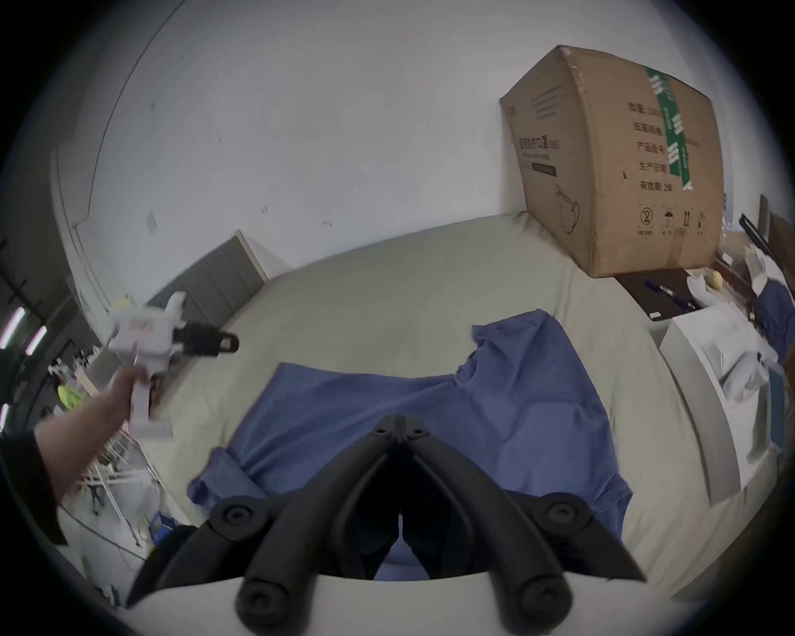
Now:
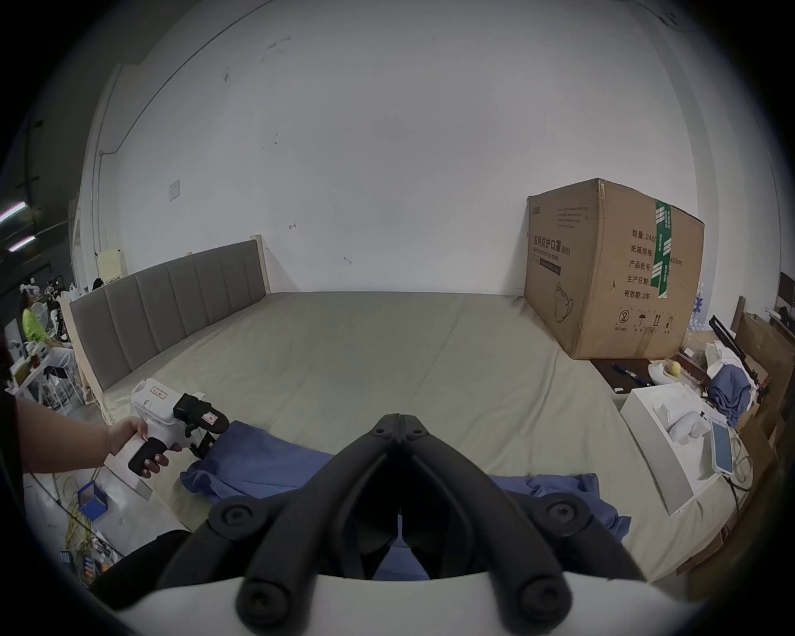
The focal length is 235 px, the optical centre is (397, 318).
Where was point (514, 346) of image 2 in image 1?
[516, 273]
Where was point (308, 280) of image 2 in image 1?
[298, 256]
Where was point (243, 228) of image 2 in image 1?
[222, 229]
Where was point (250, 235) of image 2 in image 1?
[229, 234]
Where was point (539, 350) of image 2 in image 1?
[549, 272]
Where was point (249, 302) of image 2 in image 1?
[248, 296]
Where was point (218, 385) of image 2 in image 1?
[220, 392]
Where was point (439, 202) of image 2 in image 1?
[401, 132]
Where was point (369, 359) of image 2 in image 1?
[351, 326]
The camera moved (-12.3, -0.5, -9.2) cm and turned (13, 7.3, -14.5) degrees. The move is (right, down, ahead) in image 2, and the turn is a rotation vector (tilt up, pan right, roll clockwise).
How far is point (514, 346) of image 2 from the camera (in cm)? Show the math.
In image 1: (516, 273)
Lens distortion: too large to triangulate
Estimated depth ~ 63.5 cm
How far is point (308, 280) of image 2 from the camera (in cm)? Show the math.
In image 1: (298, 256)
Lens distortion: too large to triangulate
Estimated depth ~ 132.4 cm
